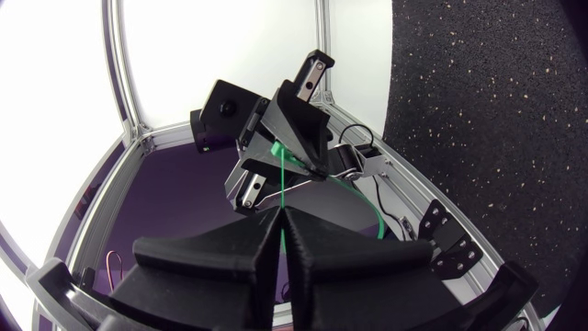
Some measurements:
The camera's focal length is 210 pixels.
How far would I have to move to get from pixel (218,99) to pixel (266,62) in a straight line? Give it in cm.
approx. 56.2 centimetres
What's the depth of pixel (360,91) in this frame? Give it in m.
approx. 0.578 metres
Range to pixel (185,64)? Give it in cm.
approx. 63.0 centimetres
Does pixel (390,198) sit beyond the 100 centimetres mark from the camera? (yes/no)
no
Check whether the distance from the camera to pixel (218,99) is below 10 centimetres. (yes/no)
no
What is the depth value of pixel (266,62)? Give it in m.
approx. 0.706 metres
